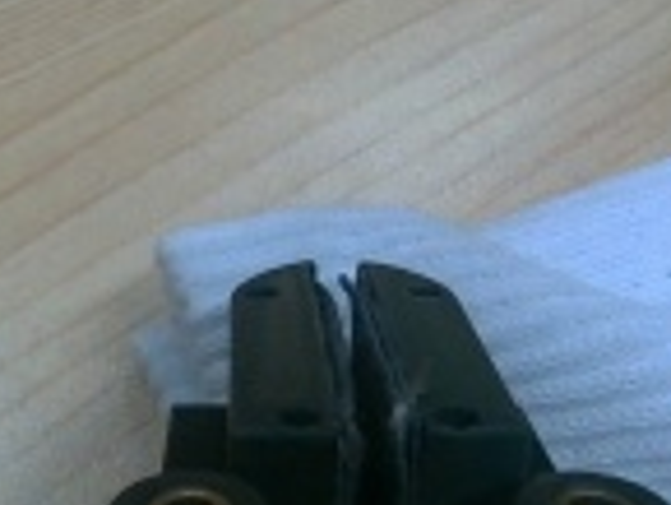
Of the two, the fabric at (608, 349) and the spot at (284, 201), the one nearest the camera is the fabric at (608, 349).
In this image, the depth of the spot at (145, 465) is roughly 11.8 cm.
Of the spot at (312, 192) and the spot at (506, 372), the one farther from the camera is the spot at (312, 192).
